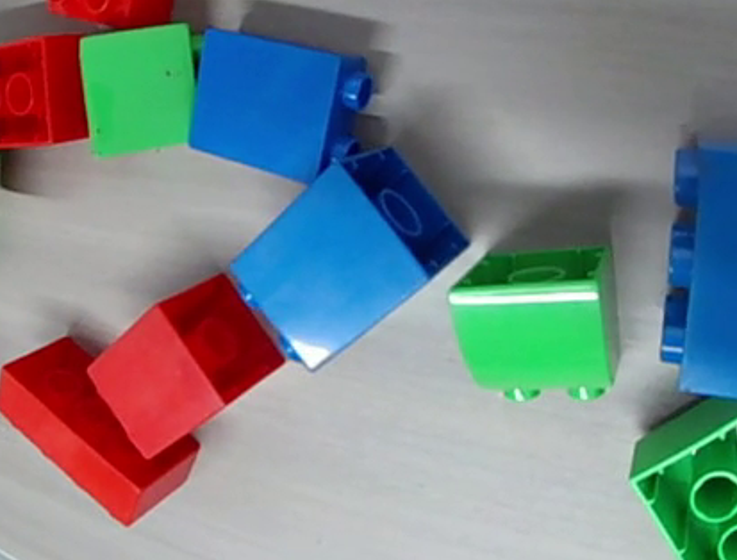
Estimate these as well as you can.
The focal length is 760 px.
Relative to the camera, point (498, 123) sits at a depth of 16.9 centimetres.
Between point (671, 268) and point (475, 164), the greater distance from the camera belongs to point (475, 164).
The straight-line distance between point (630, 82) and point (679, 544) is 10.3 centimetres.
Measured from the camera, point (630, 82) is 15.4 centimetres away.
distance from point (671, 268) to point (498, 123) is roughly 5.5 centimetres
